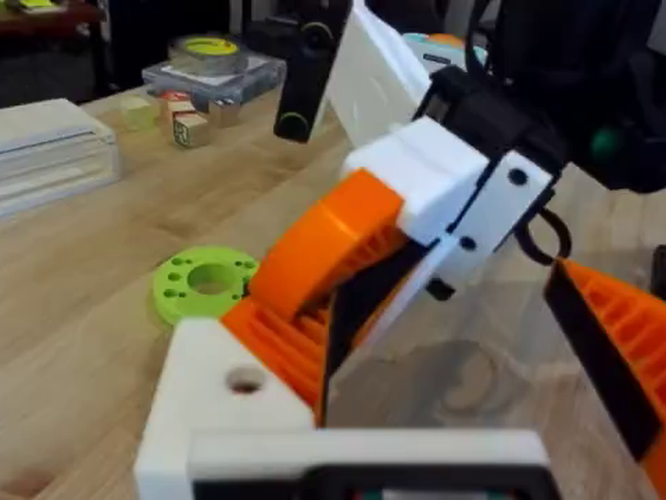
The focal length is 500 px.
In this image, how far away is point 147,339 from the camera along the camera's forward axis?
359 millimetres

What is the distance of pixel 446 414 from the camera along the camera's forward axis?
344mm

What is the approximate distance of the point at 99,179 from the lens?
504 millimetres

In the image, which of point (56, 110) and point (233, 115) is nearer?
point (56, 110)

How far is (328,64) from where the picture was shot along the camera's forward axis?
0.290 metres

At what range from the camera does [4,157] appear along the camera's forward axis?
45.3 centimetres

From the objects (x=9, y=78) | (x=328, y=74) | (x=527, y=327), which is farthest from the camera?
(x=9, y=78)

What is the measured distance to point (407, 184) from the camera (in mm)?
159

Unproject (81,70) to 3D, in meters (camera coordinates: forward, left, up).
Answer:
(3.130, 1.585, 1.130)

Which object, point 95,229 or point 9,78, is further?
point 9,78

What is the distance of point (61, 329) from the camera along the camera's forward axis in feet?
1.165

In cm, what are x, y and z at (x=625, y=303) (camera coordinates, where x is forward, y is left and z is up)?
(14.5, -8.2, -1.5)

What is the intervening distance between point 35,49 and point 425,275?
3.943 m

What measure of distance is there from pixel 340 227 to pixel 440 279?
0.101 meters

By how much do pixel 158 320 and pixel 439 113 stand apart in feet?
0.866

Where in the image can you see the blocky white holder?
[226,409]

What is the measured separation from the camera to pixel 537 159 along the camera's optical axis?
0.195 m

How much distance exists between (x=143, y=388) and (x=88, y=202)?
0.785 ft
